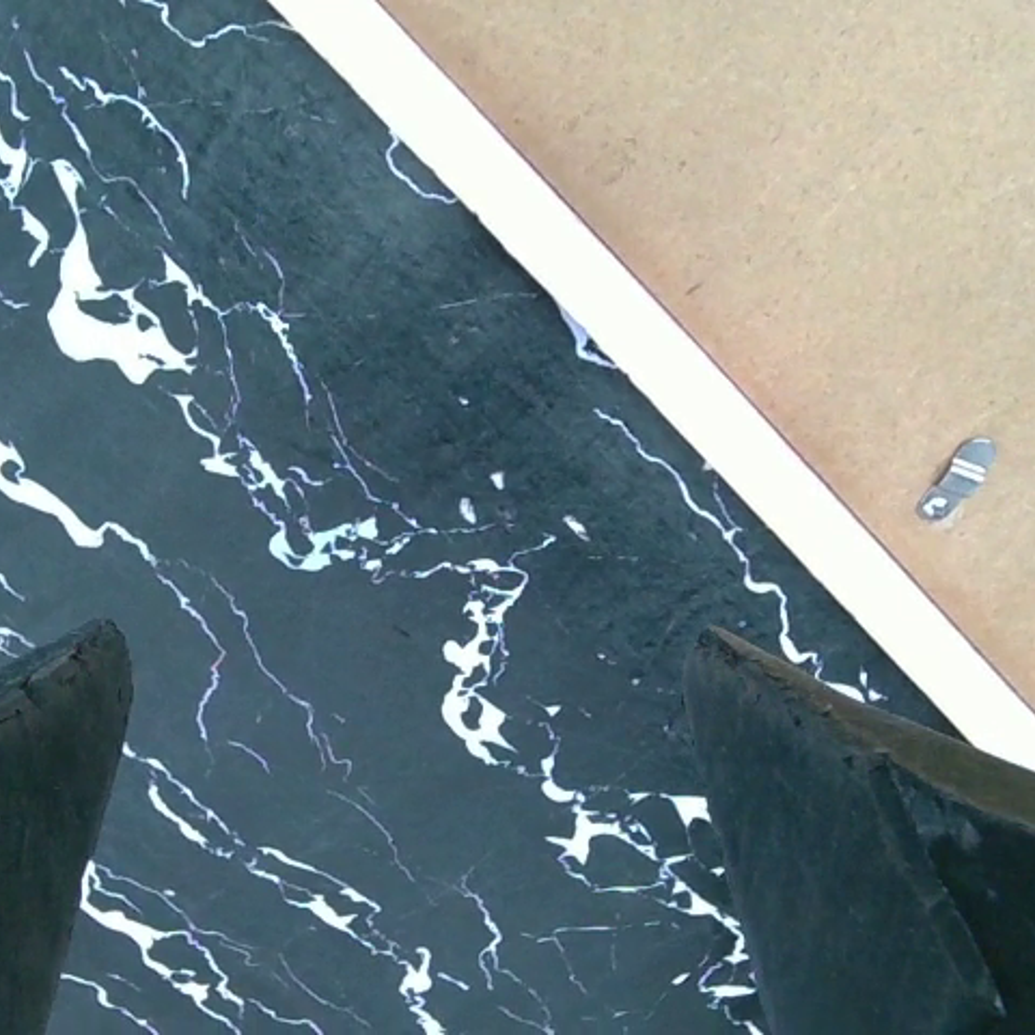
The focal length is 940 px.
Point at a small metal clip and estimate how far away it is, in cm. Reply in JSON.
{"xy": [958, 479], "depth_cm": 22.5}
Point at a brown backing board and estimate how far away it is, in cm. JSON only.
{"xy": [977, 214], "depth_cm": 20.4}
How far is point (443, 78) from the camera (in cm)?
19.8
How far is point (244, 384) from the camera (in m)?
0.24
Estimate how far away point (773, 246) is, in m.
0.21
